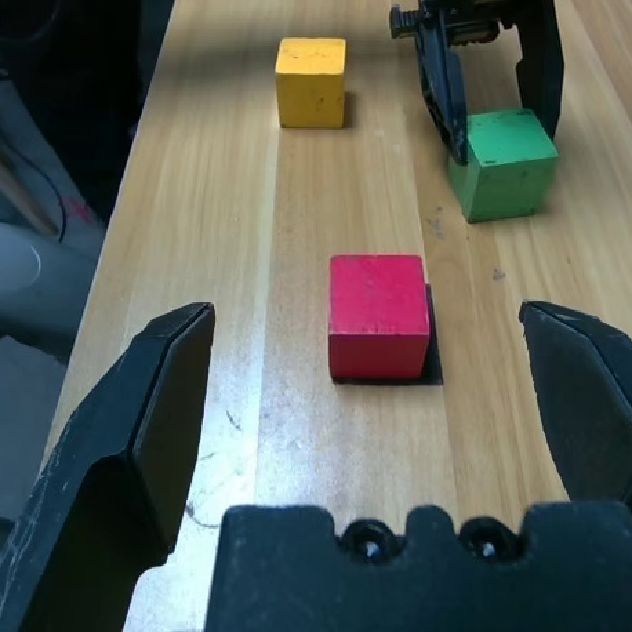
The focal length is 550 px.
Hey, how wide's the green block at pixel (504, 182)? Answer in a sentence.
The true width of the green block at pixel (504, 182) is 5.4cm.
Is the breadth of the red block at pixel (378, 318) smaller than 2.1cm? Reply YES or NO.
NO
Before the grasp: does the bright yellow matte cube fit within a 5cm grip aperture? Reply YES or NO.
YES
